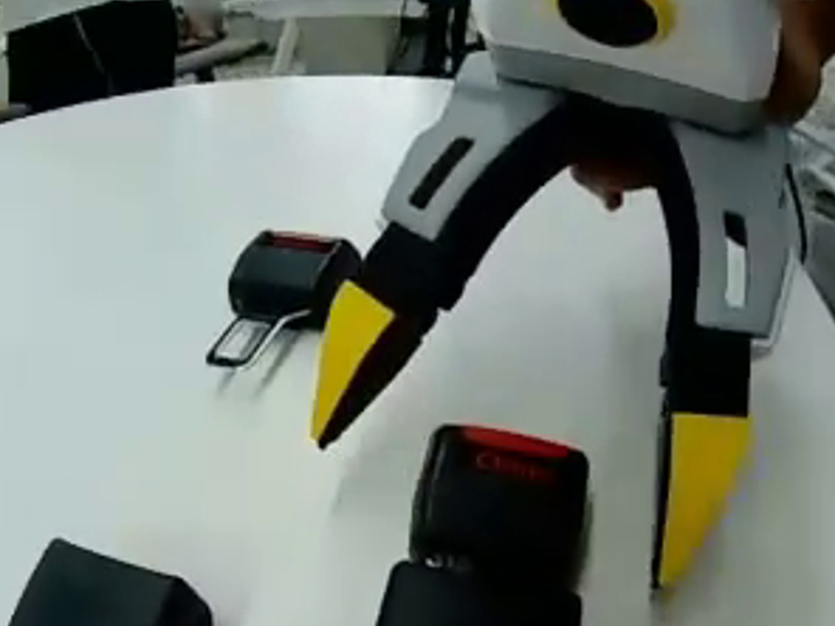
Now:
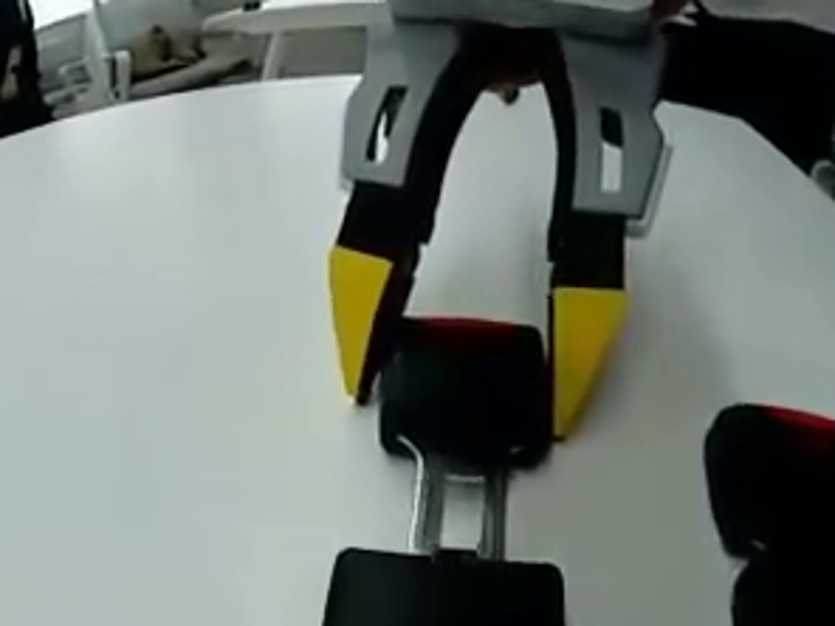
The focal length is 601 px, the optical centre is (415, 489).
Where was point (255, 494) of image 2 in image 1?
[63, 476]
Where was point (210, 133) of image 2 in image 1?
[159, 138]
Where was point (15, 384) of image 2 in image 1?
out of view
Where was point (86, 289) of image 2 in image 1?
[8, 292]
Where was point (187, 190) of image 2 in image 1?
[115, 198]
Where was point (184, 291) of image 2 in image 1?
[75, 299]
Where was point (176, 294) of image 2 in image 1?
[68, 302]
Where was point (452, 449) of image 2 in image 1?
moved
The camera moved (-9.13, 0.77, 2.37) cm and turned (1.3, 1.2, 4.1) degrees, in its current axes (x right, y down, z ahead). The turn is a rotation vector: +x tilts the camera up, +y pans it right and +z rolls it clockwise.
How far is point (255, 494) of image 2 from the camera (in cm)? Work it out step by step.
Match in image 1: (63, 476)
Lens distortion: too large to triangulate
Depth ≈ 17.6 cm
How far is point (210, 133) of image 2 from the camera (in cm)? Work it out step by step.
Match in image 1: (159, 138)
Lens distortion: too large to triangulate
Depth ≈ 42.1 cm
